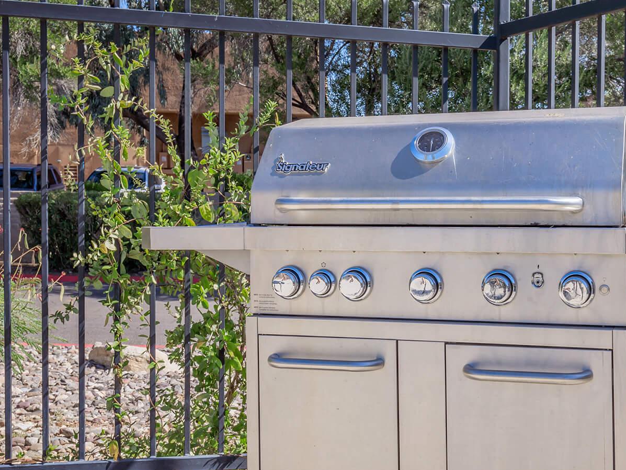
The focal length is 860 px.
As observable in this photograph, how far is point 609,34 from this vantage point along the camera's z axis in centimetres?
1357

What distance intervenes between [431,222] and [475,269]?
7.0 inches

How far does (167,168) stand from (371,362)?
191cm

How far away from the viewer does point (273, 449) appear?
2.59 metres

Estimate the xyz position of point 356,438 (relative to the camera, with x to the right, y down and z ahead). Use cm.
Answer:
(13, 59, 248)

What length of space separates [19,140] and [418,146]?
23.3 m

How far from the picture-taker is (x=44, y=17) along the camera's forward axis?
3365 mm

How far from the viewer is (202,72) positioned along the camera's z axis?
52.7 feet

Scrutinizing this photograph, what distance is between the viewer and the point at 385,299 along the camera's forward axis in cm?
244

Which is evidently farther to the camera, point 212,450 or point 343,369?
point 212,450

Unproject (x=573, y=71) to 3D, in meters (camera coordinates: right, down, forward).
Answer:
(1.06, -0.66, 3.45)

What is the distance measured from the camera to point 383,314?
244 centimetres

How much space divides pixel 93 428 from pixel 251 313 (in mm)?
3217

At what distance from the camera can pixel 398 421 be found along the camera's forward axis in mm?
2429

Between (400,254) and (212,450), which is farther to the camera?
(212,450)

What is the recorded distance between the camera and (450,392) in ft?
7.78

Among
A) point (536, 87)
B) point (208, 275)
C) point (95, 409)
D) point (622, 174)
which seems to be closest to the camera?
point (622, 174)

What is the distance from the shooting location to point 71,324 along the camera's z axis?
9753mm

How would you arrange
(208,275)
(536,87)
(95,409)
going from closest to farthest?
(208,275)
(95,409)
(536,87)

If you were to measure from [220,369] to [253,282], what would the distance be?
3.57ft

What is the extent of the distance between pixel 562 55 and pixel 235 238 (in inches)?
446

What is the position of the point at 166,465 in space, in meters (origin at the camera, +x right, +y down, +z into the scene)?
(-0.58, 0.92, 3.51)

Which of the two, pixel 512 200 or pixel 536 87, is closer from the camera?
pixel 512 200
